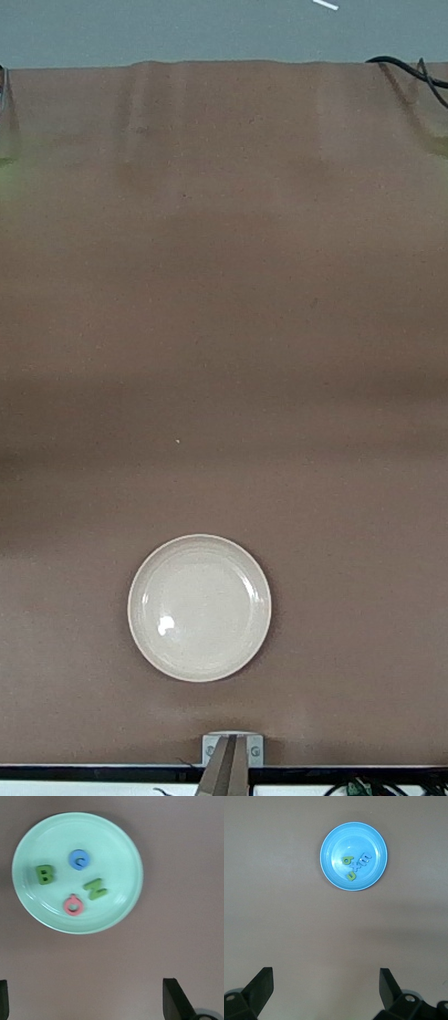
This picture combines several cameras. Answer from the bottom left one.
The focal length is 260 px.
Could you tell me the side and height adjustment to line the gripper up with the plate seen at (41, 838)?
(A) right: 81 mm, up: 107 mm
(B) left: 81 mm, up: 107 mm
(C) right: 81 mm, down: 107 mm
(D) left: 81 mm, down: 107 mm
(B) left: 81 mm, up: 107 mm
